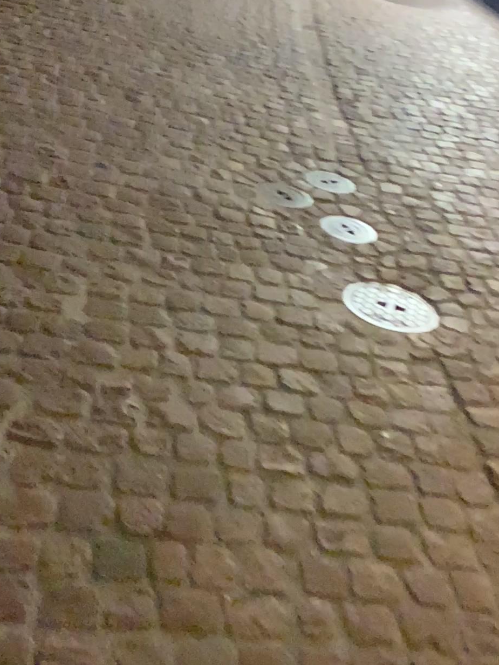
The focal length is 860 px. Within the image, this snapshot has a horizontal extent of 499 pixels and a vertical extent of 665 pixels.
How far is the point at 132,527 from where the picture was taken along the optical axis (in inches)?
64.3

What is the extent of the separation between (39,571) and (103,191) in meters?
1.58

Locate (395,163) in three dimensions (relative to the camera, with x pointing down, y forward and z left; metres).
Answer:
(-0.74, 3.70, -0.63)

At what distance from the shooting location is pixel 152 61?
4109mm

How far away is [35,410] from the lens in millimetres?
1857

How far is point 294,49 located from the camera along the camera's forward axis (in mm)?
4965

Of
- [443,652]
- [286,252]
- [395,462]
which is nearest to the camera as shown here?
[443,652]

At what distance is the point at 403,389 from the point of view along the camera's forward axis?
2218 millimetres

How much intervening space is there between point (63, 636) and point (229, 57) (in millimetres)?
3650

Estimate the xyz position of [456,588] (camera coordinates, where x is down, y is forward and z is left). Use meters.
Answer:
(0.50, 1.66, -0.40)

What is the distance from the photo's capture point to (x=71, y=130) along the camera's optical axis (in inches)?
125

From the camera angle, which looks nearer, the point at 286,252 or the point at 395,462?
the point at 395,462

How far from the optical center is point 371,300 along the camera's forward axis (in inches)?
103

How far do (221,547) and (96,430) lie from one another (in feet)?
1.30

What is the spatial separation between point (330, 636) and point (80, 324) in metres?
1.03

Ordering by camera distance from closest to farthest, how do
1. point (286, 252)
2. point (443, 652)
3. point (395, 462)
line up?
point (443, 652)
point (395, 462)
point (286, 252)

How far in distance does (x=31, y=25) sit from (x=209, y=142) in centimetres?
138

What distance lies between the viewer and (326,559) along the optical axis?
5.45 ft

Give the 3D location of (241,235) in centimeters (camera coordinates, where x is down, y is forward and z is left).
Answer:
(-31, 279, 3)

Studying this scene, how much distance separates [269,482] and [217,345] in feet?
1.67

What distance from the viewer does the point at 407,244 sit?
302 cm

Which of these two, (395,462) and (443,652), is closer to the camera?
(443,652)
